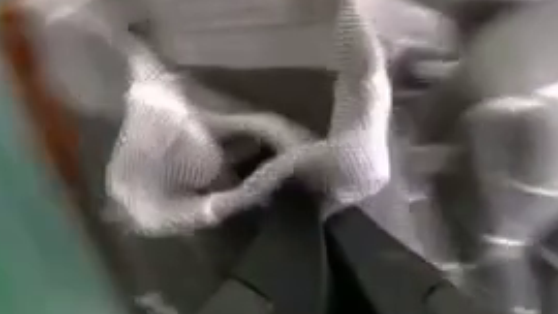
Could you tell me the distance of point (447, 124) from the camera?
0.145 m

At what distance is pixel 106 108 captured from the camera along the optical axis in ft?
0.391

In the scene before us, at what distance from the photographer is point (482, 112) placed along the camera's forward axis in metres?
0.139

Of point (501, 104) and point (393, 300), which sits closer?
point (393, 300)

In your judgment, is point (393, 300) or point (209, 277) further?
point (209, 277)

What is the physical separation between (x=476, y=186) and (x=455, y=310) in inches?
3.06

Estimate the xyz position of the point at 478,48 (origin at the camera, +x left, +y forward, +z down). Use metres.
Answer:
(-0.043, 0.145, -0.024)

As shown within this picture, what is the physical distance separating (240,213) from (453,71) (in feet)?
0.205

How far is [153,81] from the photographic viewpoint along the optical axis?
0.113 m

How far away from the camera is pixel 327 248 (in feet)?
0.286

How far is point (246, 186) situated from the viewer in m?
0.107

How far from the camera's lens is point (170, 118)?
10.9 cm

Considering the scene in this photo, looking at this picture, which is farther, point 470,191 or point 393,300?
point 470,191

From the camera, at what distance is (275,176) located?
10.5 cm

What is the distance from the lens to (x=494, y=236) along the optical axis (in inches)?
5.66

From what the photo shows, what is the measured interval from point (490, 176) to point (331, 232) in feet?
0.204

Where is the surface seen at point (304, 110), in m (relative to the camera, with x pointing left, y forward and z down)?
(-0.004, 0.117, -0.008)

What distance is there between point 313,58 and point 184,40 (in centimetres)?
2.3

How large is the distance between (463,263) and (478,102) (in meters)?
0.035

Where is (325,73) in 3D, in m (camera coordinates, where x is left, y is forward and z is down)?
(-0.008, 0.115, -0.015)

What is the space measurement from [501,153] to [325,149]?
53 mm
